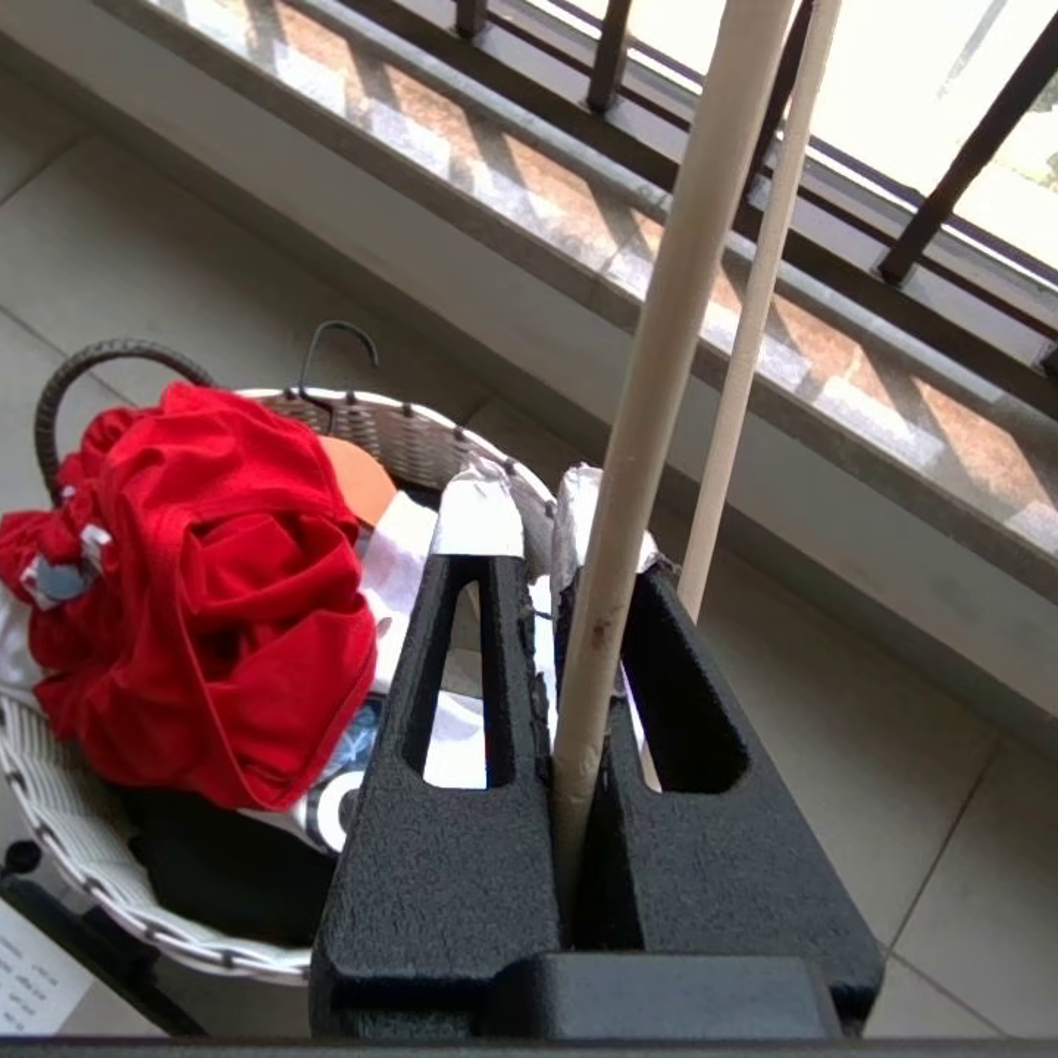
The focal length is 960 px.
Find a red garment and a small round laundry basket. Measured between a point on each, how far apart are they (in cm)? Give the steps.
Red garment: at (204, 656), depth: about 50.9 cm
Small round laundry basket: at (400, 431), depth: about 63.8 cm
Difference in the image plane: about 16.4 cm
Depth difference = 63.8 - 50.9 = 12.9 cm
Distance = sqrt(difference in the image plane^2 + depth difference^2) = sqrt(16.4^2 + 12.9^2) = 20.9 cm
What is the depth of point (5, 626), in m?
0.551
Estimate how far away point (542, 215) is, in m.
0.764
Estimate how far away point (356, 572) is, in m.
0.530
